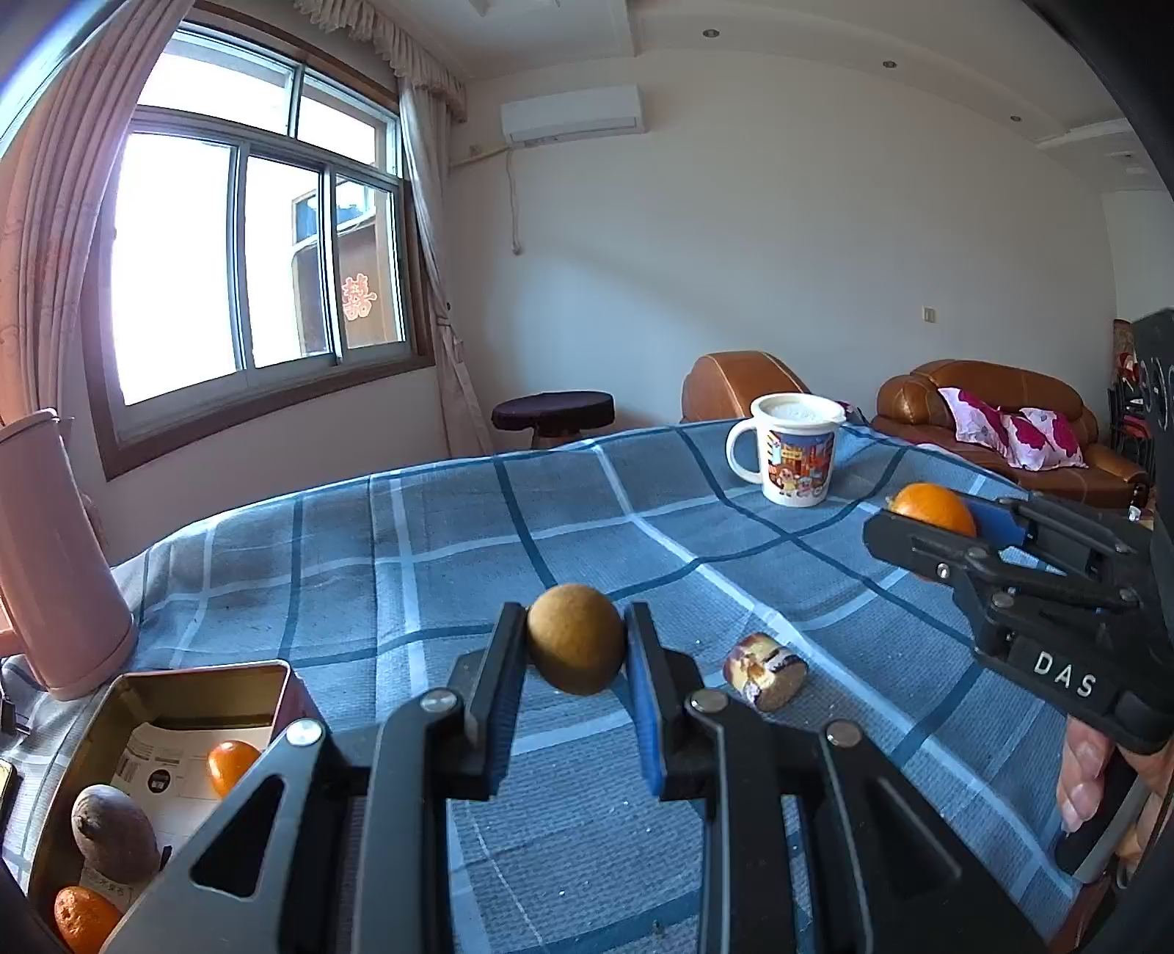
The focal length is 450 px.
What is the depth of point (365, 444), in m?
1.72
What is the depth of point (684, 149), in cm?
187.3
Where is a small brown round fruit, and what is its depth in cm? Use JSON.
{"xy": [577, 639], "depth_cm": 10.3}
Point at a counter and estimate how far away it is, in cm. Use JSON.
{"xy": [441, 544], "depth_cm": 37.1}
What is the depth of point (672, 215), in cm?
205.1
